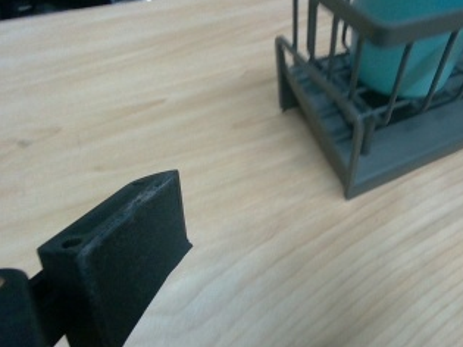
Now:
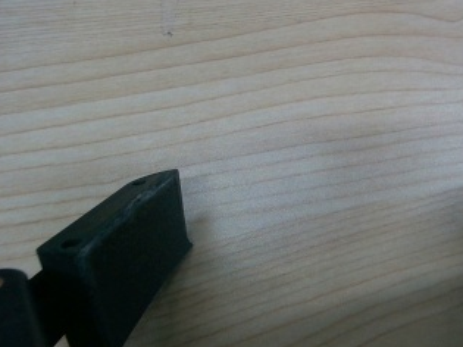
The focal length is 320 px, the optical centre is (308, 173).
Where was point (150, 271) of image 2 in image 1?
on the gripper
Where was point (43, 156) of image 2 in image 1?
out of view
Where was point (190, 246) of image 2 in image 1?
on the gripper
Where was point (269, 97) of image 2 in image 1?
out of view
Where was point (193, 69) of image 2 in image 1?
out of view
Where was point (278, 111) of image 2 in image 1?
out of view
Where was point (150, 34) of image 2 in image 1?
out of view
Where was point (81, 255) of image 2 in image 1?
on the gripper
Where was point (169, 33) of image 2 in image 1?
out of view
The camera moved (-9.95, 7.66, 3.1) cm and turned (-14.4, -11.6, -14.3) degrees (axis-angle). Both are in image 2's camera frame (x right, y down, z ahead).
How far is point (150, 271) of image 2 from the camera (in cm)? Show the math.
Match in image 1: it moves with the camera, so can't triangulate
Depth by eye: about 7.1 cm
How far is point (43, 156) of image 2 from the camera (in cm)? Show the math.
Match in image 1: out of view, so can't triangulate
Depth by eye: about 10.8 cm
